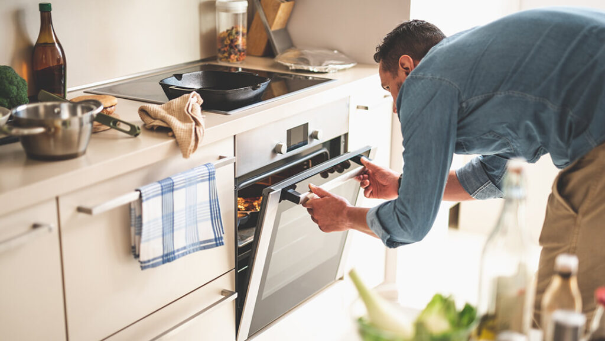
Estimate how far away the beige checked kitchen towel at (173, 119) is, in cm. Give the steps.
Opposite edges: (139, 116), (203, 116)
True size ≈ 14.7 cm
Size in pixels = 203 - 139 = 64 px
Focal length ≈ 620 px
Depth = focal length · true size / size in pixels = 620 · 14.7 / 64 = 142.4 cm
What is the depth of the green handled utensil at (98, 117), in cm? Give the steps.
Opposite edges: (40, 90), (140, 128)
True size ≈ 22.9 cm
Size in pixels = √((140 - 40)² + (128 - 90)²) = 107 px
Depth = focal length · true size / size in pixels = 620 · 22.9 / 107 = 132.7 cm
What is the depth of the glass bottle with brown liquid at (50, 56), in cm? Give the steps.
Opposite edges: (49, 2), (49, 92)
True size ≈ 23.6 cm
Size in pixels = 92 - 2 = 90 px
Depth = focal length · true size / size in pixels = 620 · 23.6 / 90 = 162.6 cm
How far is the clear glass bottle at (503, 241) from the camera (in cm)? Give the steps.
Opposite edges: (511, 160), (496, 339)
True size ≈ 21.2 cm
Size in pixels = √((511 - 496)² + (339 - 160)²) = 180 px
Depth = focal length · true size / size in pixels = 620 · 21.2 / 180 = 73.0 cm
